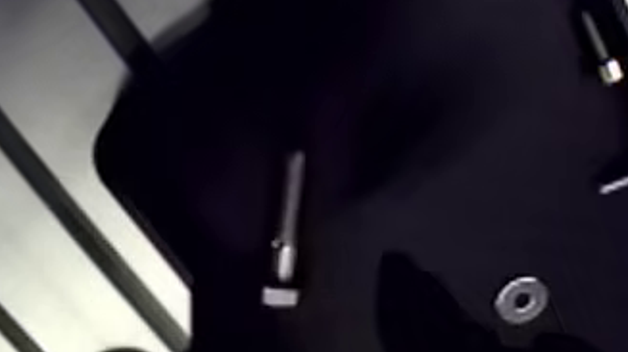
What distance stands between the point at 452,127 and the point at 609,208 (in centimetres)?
6.3

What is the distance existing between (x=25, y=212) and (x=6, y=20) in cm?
6.3

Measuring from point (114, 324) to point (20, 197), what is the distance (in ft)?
0.180

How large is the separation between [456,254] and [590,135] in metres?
0.057

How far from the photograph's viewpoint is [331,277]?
9.13 inches

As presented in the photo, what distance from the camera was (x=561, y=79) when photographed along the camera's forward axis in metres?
0.208

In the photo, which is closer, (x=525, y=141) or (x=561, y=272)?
(x=525, y=141)

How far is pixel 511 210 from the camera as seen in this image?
22.5 cm

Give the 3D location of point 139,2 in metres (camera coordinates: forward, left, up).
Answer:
(0.197, 0.047, 0.048)

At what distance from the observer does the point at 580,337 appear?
0.810ft

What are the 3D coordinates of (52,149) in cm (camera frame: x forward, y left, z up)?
(21.4, 7.9, 0.9)

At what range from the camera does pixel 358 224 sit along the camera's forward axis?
0.735 feet

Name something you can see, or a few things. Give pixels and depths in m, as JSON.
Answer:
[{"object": "washer", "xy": [515, 301], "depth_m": 0.238}, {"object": "black tray", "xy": [473, 91], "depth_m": 0.208}]

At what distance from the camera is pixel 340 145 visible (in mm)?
213

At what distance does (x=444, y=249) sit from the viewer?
0.229m

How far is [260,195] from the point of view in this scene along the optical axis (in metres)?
0.219

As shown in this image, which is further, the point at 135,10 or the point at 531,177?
the point at 531,177
